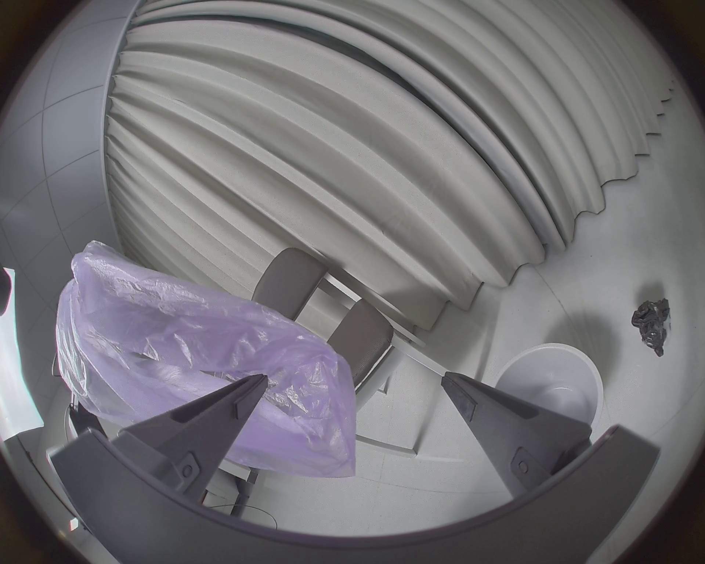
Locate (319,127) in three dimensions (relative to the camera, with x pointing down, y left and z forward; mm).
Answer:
(-499, 105, 501)

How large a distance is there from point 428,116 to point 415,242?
16.63 inches

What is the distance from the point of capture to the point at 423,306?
884 millimetres

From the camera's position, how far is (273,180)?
2.287 ft

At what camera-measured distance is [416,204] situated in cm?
61.1

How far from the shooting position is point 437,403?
621 mm

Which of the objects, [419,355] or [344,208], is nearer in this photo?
[419,355]

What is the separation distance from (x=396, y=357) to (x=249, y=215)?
0.84 metres

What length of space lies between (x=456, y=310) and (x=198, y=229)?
149.0 cm

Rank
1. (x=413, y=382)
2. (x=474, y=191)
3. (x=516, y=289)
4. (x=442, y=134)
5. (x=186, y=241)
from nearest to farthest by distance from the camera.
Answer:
(x=442, y=134), (x=474, y=191), (x=516, y=289), (x=413, y=382), (x=186, y=241)

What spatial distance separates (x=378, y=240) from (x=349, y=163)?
322 millimetres

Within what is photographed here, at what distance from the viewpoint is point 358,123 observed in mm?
471

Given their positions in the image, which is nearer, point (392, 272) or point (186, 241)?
point (392, 272)

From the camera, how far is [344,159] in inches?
23.88

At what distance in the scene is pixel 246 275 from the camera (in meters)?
1.04

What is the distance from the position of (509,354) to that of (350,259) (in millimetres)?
694

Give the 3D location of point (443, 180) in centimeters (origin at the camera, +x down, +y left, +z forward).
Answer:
(-32.7, -29.2, 53.2)

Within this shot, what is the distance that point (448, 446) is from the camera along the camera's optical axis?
46.3 centimetres

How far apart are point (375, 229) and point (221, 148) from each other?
0.78 metres

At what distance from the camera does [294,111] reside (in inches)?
18.76

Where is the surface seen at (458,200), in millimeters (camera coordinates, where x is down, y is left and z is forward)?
(-272, -351, 549)

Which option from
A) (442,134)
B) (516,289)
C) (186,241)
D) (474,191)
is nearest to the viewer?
(442,134)
